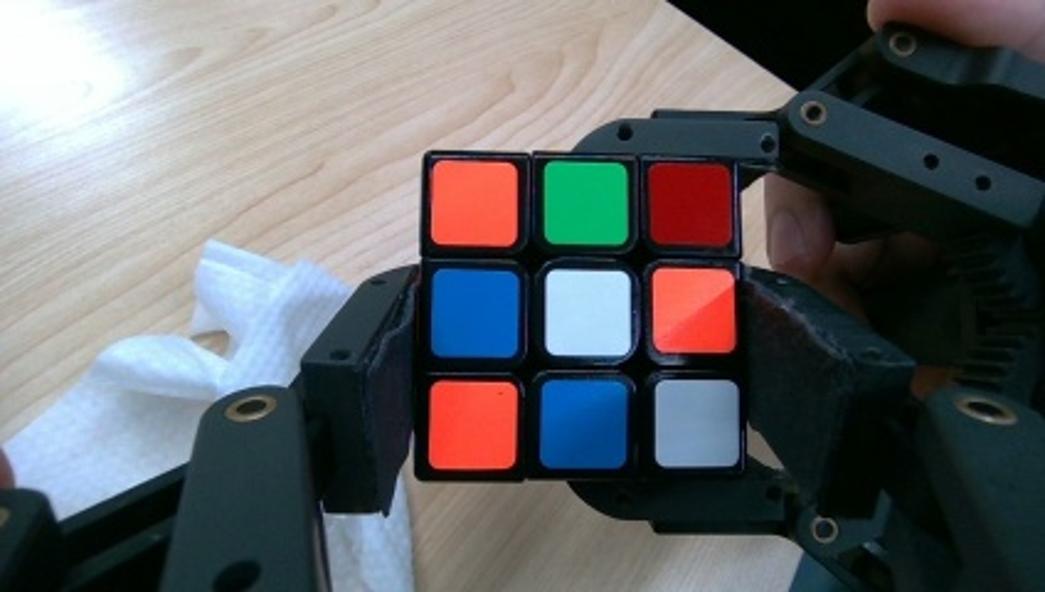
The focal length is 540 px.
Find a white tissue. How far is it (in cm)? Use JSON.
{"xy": [232, 339], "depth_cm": 19.0}
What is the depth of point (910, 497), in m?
0.061
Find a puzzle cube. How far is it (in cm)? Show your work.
Position in the image: (585, 316)
Endpoints: (580, 154), (580, 477)
Size in the image = 477 - 154 = 323 px
True size ≈ 5.5 cm
Depth = focal length × true size / size in the image = 540 × 5.5 / 323 = 9.2 cm
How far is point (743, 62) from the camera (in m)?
0.413
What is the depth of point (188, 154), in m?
0.227
